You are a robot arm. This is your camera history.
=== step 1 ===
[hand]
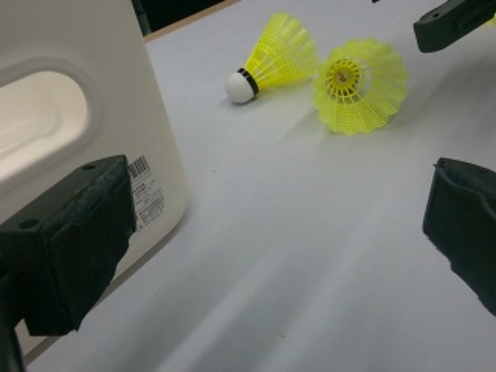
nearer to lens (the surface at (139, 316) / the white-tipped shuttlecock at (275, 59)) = The surface at (139, 316).
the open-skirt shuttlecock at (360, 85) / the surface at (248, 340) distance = 18.6 cm.
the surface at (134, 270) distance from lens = 18.4 cm.
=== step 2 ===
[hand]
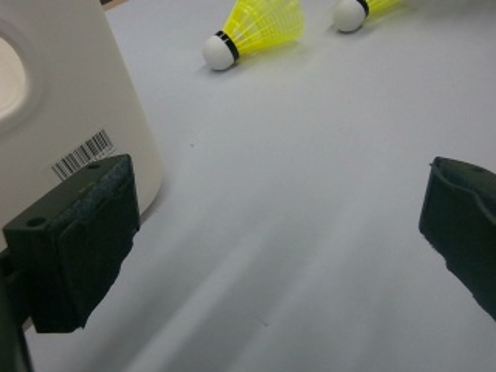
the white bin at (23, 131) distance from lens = 11.0 cm.
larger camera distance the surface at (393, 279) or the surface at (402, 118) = The surface at (402, 118).
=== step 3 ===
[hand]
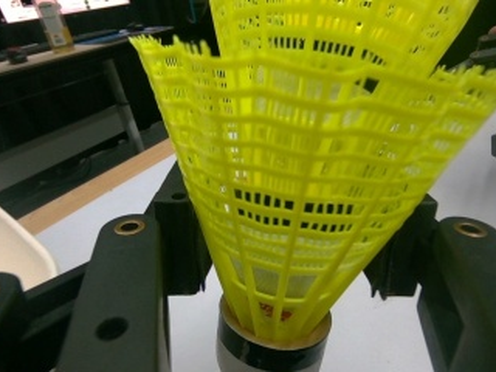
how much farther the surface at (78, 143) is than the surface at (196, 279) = 164.0 cm.
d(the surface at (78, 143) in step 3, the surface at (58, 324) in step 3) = 187.4 cm.
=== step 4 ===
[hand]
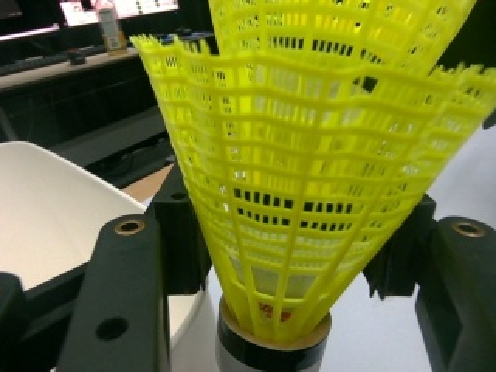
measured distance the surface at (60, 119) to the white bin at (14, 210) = 161.1 cm.
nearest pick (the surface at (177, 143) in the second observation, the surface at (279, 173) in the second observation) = The surface at (279, 173) in the second observation.
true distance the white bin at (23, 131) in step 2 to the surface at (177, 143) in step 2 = 11.8 cm.
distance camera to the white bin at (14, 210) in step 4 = 27.2 cm.
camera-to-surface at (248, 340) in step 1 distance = 14.7 cm.
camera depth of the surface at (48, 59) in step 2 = 11.1 cm.
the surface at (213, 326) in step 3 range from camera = 23.8 cm.
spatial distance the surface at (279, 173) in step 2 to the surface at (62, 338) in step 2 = 13.0 cm.
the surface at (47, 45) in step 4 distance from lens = 151.6 cm.
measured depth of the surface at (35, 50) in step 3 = 132.9 cm.
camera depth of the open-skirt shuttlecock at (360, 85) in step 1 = 23.9 cm.
